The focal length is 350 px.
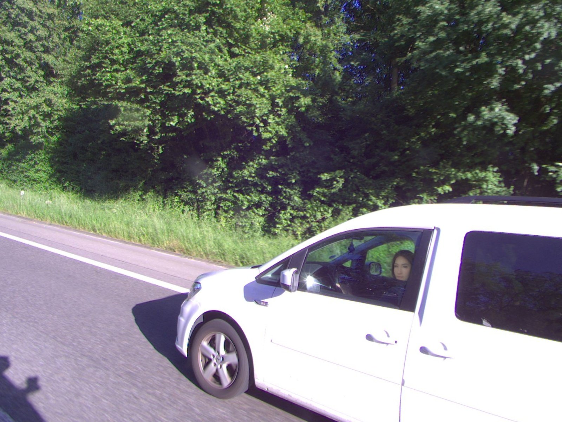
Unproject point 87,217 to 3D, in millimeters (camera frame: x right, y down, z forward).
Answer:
(-7837, 259, 14090)

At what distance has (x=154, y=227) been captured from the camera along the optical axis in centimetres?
1211

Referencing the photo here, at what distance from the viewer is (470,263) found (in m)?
1.98

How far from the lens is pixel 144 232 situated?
1195cm

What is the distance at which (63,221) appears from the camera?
14509 mm

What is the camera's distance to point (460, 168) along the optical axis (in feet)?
33.0

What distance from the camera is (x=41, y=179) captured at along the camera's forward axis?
2354 centimetres

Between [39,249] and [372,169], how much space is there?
1063 centimetres

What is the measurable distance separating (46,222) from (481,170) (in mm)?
17096

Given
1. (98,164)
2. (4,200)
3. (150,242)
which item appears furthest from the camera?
(98,164)

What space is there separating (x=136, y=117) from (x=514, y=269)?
1358 cm

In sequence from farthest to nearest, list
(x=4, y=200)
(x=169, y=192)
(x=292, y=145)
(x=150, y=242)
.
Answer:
(x=4, y=200) > (x=169, y=192) > (x=292, y=145) > (x=150, y=242)

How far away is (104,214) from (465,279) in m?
15.7

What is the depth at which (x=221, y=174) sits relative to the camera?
15613 mm

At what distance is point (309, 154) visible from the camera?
1354 cm

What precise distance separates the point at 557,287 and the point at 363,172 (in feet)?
35.3

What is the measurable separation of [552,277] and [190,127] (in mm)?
14675

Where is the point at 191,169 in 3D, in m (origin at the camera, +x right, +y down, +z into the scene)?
(-4.14, -1.82, 16.07)

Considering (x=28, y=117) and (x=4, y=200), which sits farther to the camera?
(x=28, y=117)

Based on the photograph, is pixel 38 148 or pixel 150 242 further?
pixel 38 148

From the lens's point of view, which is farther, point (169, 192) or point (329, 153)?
point (169, 192)

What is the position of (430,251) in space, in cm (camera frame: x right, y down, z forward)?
(96, 25, 223)

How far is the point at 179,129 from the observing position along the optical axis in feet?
53.5
